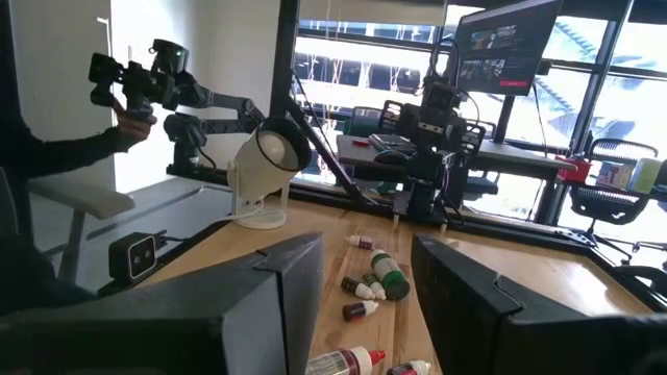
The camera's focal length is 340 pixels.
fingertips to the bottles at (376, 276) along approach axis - 31.6 cm
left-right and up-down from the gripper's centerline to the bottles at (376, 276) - right by 4.1 cm, down by 23.7 cm
